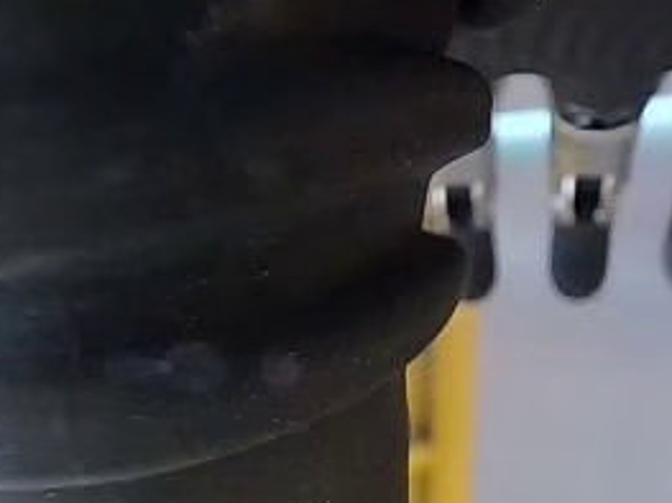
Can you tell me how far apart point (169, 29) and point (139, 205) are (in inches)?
0.54

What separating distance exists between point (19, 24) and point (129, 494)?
48 millimetres

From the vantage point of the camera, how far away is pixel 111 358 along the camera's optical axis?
0.073 meters

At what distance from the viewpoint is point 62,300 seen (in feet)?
0.234

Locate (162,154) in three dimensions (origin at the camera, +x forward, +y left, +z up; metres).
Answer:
(0.065, 0.013, 0.007)

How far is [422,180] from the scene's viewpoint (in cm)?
8.6

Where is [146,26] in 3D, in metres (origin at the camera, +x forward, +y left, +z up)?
(0.065, 0.014, 0.016)

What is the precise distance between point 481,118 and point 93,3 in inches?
1.50

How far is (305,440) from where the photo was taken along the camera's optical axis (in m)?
0.087

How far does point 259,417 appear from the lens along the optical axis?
2.86 inches

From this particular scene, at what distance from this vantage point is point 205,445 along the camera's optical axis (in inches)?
2.84

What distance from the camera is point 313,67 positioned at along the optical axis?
7.0cm

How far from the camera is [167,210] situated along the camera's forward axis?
6.6 cm

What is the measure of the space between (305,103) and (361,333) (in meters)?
0.022

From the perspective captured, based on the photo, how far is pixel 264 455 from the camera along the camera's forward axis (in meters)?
0.086

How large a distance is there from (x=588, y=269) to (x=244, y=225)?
0.497ft

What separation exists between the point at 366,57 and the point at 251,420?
0.034m

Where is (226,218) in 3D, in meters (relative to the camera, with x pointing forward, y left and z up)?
(0.067, 0.009, 0.003)
